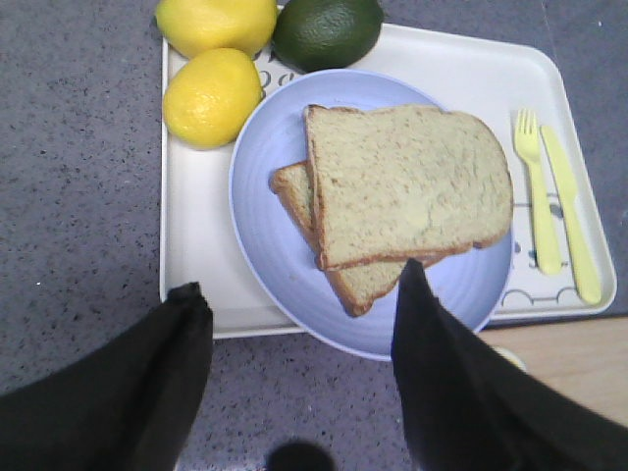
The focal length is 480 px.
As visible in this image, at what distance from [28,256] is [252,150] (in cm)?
15.7

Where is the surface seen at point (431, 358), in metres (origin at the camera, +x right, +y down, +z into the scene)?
(0.024, 0.030, 0.099)

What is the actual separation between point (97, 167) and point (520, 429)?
32.2 cm

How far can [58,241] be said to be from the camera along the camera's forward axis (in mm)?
308

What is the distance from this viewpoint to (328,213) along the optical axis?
12.28 inches

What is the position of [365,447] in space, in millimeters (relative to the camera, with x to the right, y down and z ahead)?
(34, 158, 326)

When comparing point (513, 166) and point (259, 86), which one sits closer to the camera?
point (259, 86)

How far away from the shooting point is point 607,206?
1.529 ft

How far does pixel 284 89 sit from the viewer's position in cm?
34.8

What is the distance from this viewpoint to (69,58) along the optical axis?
1.141 feet

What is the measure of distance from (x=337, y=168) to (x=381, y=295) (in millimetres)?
92

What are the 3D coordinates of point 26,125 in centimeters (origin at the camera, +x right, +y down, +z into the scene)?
(-19.2, -5.9, 32.4)

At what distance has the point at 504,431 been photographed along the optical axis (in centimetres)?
7.1

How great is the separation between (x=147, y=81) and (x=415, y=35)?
9.57 inches

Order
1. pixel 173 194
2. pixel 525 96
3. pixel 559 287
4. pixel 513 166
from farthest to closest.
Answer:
pixel 525 96, pixel 513 166, pixel 559 287, pixel 173 194

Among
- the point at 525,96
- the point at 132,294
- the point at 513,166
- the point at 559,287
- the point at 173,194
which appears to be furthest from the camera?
the point at 525,96

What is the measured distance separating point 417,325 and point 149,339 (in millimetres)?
57

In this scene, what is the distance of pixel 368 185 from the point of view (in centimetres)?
32.0

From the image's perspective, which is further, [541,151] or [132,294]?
[541,151]

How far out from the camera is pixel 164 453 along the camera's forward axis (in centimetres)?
9.0

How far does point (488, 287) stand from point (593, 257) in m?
0.138

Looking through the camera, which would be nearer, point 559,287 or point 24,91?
point 24,91

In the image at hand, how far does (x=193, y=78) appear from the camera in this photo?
1.040 ft
